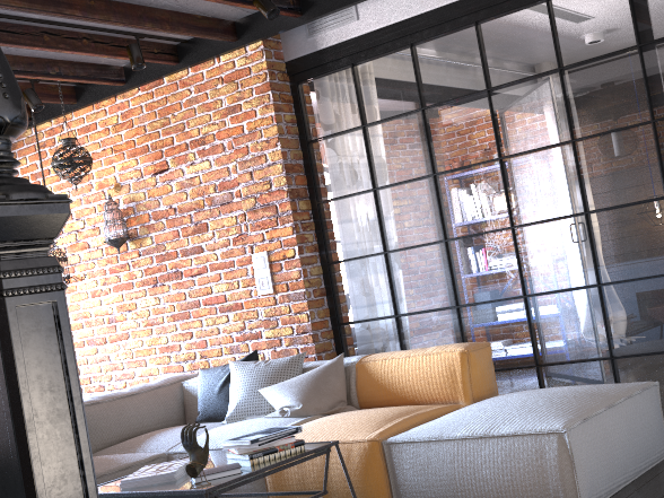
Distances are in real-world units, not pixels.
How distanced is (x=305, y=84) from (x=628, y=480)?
313 cm

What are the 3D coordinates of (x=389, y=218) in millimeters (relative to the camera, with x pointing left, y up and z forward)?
(-333, 177, 5804)

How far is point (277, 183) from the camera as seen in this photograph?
6.04 metres

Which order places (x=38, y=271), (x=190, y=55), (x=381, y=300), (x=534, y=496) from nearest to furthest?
(x=38, y=271)
(x=534, y=496)
(x=381, y=300)
(x=190, y=55)

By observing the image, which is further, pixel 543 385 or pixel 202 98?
pixel 202 98

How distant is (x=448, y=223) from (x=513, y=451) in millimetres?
1908

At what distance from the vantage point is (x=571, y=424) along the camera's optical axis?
12.6ft

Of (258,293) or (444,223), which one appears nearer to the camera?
(444,223)

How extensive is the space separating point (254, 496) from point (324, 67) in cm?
275

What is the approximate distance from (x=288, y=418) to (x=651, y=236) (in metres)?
2.03

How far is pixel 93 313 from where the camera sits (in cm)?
718

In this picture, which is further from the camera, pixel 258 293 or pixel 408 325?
pixel 258 293

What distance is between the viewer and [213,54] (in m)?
6.22

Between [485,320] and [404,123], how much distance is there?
1206 millimetres

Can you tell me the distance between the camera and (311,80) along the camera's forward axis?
609cm

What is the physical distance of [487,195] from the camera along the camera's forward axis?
5396 mm

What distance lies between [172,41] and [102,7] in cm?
98

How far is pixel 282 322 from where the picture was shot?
6.09 m

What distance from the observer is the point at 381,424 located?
14.8 ft

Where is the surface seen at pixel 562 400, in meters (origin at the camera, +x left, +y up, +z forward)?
(-0.98, -0.64, 4.21)

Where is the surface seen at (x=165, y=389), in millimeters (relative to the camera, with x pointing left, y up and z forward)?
(1001, -845, 6119)

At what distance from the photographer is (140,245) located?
6.82 meters

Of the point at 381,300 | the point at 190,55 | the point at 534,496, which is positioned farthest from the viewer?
the point at 190,55
